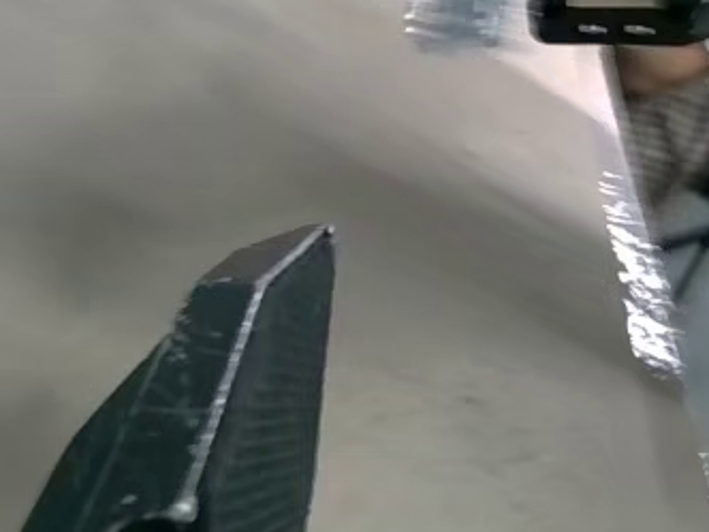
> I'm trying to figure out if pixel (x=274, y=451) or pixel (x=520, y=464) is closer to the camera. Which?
Pixel (x=274, y=451)
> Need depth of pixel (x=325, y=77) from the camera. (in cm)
~27.7 cm
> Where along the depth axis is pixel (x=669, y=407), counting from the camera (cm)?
~24.0 cm
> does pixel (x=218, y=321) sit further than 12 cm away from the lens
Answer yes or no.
No
